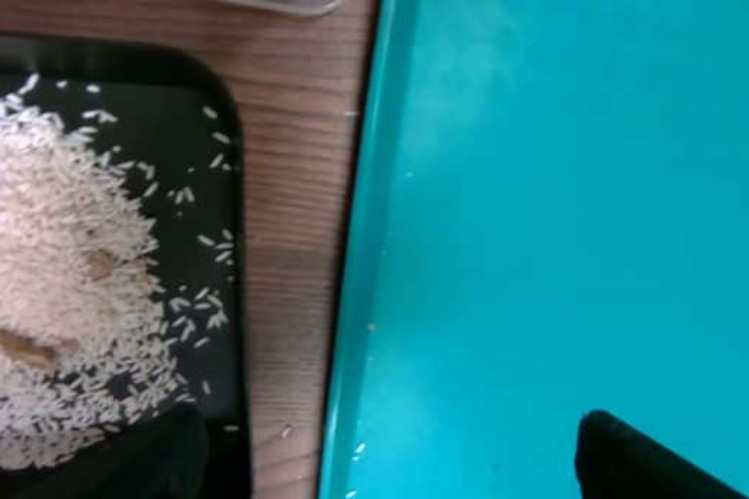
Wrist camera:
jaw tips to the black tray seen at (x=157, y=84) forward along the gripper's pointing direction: 11.5 cm
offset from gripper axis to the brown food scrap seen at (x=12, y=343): 15.3 cm left and 4.0 cm down
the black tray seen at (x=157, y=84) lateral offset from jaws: 8.7 cm left
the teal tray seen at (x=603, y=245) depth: 22.9 cm
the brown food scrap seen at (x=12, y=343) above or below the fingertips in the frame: above
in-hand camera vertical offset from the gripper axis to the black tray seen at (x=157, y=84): 5.5 cm up
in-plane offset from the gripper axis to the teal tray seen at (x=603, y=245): 10.3 cm right and 2.2 cm down
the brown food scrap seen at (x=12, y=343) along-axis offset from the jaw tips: 8.4 cm
